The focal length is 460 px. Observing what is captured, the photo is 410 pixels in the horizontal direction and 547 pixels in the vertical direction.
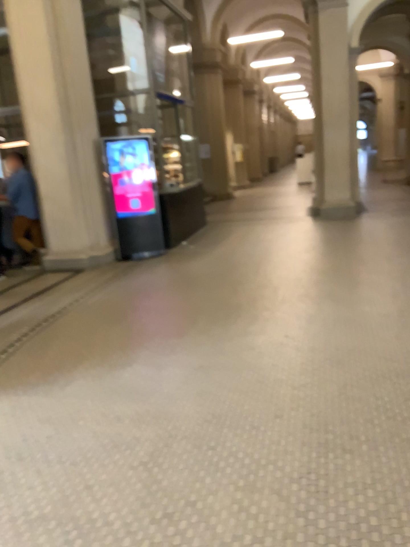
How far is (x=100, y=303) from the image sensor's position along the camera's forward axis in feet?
16.3

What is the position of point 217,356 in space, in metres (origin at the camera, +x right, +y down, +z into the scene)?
(0.09, 0.63, 3.41)

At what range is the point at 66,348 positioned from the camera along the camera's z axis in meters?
3.85

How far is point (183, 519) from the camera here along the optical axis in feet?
6.21

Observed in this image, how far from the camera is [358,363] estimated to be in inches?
122

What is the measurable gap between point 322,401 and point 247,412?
44cm

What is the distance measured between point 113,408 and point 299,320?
1.83m

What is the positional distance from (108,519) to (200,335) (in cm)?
202

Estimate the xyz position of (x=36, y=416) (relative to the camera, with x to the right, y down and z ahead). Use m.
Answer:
(-1.04, 0.89, 2.81)

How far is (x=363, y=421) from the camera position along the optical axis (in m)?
2.45

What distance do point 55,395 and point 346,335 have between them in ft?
7.13

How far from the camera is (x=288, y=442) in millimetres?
2330

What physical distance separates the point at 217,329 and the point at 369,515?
2234mm

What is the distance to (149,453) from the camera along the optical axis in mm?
2352

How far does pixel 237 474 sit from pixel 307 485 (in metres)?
0.32

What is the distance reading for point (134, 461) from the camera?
2.30 m

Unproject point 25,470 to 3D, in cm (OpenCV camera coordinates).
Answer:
(-91, 100, 231)

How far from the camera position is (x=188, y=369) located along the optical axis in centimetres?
325
